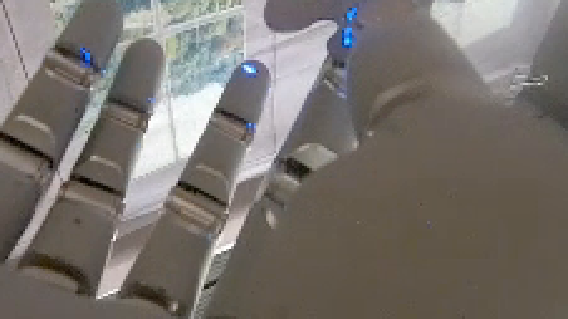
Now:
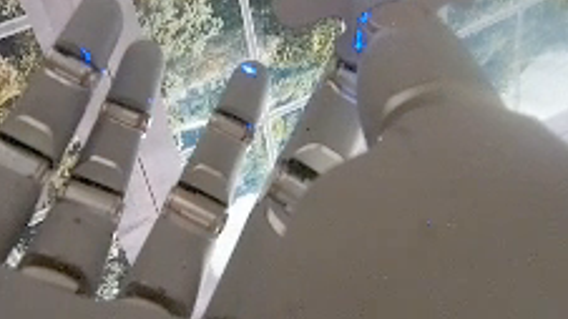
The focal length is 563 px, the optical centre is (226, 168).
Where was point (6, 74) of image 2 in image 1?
out of view
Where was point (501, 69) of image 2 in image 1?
hidden
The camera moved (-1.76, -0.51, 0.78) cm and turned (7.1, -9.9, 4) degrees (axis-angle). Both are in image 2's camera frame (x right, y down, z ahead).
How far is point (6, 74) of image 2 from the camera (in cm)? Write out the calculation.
Same point in image 1: out of view, so can't triangulate
Estimated depth: about 54.8 cm
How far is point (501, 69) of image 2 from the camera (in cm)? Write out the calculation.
Same point in image 1: hidden, so can't triangulate
Estimated depth: about 80.4 cm
